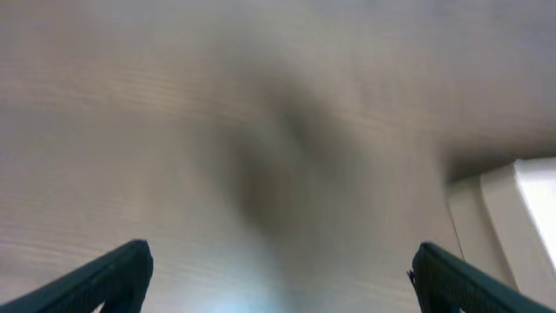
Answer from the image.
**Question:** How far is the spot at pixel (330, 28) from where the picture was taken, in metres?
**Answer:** 0.422 m, roughly.

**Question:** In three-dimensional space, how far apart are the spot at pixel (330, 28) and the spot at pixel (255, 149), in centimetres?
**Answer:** About 22.5 cm.

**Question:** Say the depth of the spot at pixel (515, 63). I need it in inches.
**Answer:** 16.0 in from the camera.

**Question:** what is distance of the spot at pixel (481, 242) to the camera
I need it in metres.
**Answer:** Maybe 0.292 m.

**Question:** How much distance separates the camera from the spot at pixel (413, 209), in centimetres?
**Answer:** Approximately 32.6 cm.

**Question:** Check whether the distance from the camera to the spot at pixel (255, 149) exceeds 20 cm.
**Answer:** Yes

